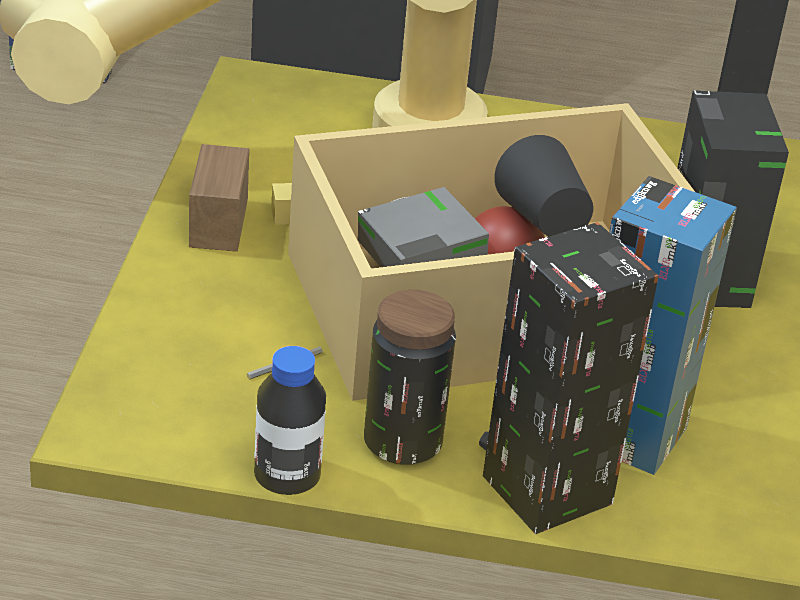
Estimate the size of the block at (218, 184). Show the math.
Real size ≈ 9.5 cm
Edge pixels: (213, 249), (222, 146)
Apparent size = √((222 − 213)² + (249 − 146)²) = 103 px
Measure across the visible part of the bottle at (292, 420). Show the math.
Real size ≈ 4.9 cm
Edge pixels: (256, 419), (324, 421)
Apparent size = √((324 − 256)² + (421 − 419)²) = 68 px
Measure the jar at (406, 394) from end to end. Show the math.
Real size ≈ 13.3 cm
Edge pixels: (398, 463), (419, 290)
Apparent size = √((419 − 398)² + (463 − 290)²) = 174 px
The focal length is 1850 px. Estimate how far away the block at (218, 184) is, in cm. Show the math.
Depth = focal length × real size / apparent size = 1850 × 9.5 / 103 = 170.6 cm
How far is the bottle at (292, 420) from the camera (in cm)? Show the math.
Depth = focal length × real size / apparent size = 1850 × 4.9 / 68 = 133.3 cm
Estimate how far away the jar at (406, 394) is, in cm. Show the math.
Depth = focal length × real size / apparent size = 1850 × 13.3 / 174 = 141.4 cm
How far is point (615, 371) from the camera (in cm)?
128.2
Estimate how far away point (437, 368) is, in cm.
133.5
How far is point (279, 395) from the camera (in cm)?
131.0
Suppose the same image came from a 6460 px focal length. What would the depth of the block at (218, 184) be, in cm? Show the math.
Depth = focal length × real size / apparent size = 6460 × 9.5 / 103 = 595.8 cm
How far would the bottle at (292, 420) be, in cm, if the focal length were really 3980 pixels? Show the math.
Depth = focal length × real size / apparent size = 3980 × 4.9 / 68 = 286.8 cm
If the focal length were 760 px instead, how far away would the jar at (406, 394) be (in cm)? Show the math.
Depth = focal length × real size / apparent size = 760 × 13.3 / 174 = 58.1 cm
